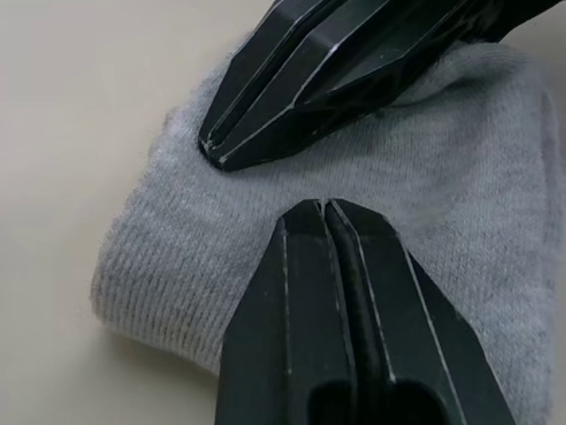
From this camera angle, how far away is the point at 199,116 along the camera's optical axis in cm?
11.6

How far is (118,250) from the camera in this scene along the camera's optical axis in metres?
0.094

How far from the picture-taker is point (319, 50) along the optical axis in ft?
0.346

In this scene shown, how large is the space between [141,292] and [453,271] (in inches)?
2.17

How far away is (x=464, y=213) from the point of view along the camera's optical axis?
103 mm

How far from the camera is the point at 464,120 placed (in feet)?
0.421

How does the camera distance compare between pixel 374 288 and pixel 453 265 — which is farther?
pixel 453 265

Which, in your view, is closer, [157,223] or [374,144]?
[157,223]

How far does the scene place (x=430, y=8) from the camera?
0.367ft

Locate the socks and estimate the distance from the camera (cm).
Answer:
[469, 198], 10.5 cm

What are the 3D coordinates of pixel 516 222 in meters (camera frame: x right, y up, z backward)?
(0.045, -0.002, -0.102)

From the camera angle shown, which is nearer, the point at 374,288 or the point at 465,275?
the point at 374,288

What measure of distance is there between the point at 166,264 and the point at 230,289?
12 mm

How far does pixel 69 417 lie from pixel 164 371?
1.9 cm

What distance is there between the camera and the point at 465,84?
13.3 centimetres

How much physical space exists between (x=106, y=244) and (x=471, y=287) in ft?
0.212

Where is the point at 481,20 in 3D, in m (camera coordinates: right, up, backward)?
(0.050, 0.049, -0.131)

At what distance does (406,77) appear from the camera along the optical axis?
0.120 metres
